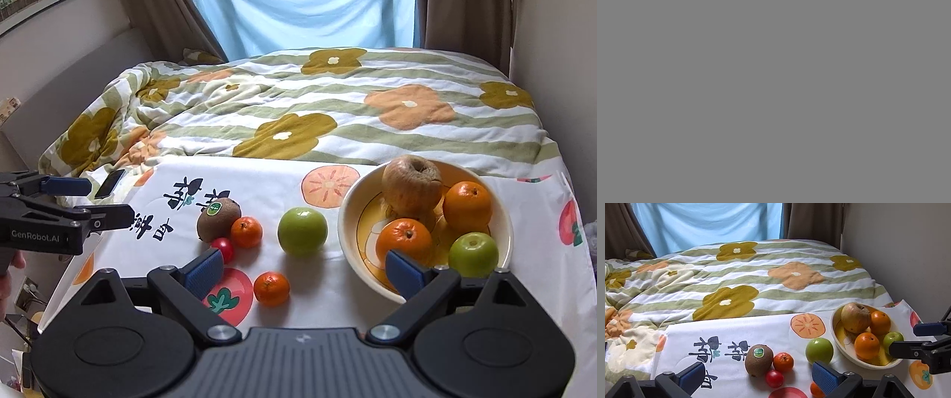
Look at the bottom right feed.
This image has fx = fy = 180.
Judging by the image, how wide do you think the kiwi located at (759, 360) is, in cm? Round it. 5 centimetres
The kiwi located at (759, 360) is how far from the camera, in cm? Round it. 31 centimetres
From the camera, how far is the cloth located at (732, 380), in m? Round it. 0.32 metres
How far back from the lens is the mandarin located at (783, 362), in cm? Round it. 32 centimetres
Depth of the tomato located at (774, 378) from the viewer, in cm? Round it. 30 centimetres
